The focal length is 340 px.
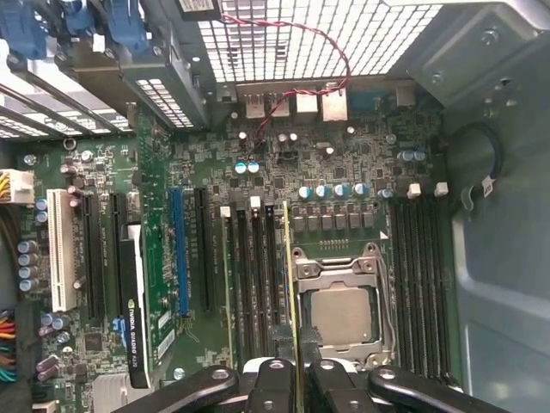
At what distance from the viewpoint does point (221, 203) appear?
253mm

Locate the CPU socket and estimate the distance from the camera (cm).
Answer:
(341, 311), 24.6 cm

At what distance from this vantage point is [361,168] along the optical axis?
25.7cm

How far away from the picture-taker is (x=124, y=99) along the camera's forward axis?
17.9 centimetres

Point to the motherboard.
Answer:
[284, 164]

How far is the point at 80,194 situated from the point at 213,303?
12.6cm

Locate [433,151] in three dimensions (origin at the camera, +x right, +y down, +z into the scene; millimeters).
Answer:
(123, -46, 260)

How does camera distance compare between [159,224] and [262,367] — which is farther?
[159,224]

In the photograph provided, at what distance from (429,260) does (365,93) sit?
13.2 cm

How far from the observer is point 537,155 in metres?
0.179

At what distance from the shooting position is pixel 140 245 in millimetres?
183

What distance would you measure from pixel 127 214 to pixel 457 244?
0.816ft

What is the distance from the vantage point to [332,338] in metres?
0.246

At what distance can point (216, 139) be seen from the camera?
0.254 metres

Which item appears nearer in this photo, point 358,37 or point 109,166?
point 358,37

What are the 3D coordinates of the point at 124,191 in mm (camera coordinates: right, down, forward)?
(-111, -15, 252)

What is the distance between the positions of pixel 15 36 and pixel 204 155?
0.134 m

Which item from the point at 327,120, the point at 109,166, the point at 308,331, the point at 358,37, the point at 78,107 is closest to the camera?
the point at 308,331

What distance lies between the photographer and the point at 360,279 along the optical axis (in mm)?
248
